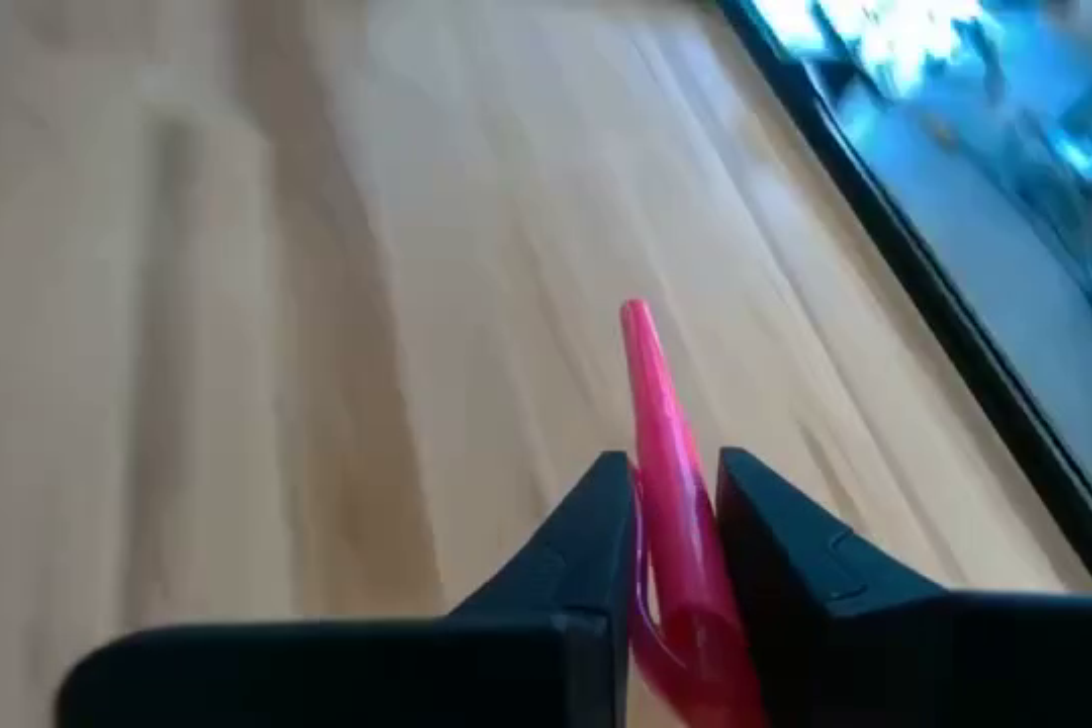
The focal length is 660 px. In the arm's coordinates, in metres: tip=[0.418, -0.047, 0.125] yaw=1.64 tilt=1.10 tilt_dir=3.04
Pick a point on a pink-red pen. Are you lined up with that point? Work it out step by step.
Pink-red pen: pixel (690, 648)
Spot straight below the gripper: (671, 480)
Offset right in the picture ≈ -0.004 m
Offset up in the picture ≈ -0.030 m
Picture right, in the arm's axes = (cos(yaw), sin(yaw)) = (cos(1.64), sin(1.64)) = (-0.069, 0.998)
Picture up, in the arm's axes = (-sin(yaw), cos(yaw)) = (-0.998, -0.069)
Move = offset right * picture right + offset up * picture up = -0.004 * (-0.069, 0.998) + (-0.030) * (-0.998, -0.069) = (0.030, -0.002) m
Target = tip + move = (0.418, -0.047) + (0.030, -0.002) = (0.448, -0.049) m
Length of the move = sqrt(0.030^2 + (-0.002)^2) = 0.030 m
Lined up (within 0.02 m)? 0.030 >= 0.02, so no
